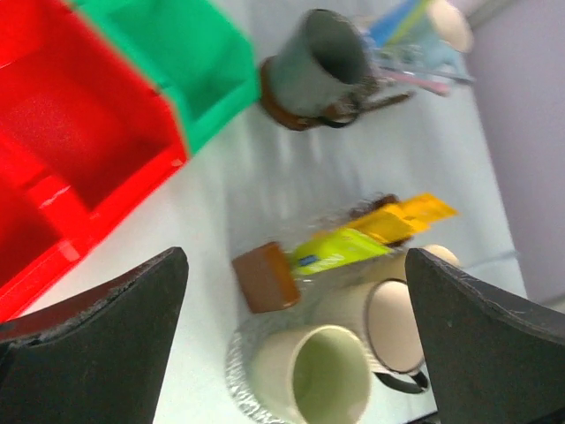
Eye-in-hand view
Between the surface at (506, 363) and the surface at (161, 124), the one more in the foreground is the surface at (506, 363).
The camera sees the surface at (466, 122) at a depth of 72 cm.
The surface at (352, 242) and the surface at (161, 124) are 20 cm apart.
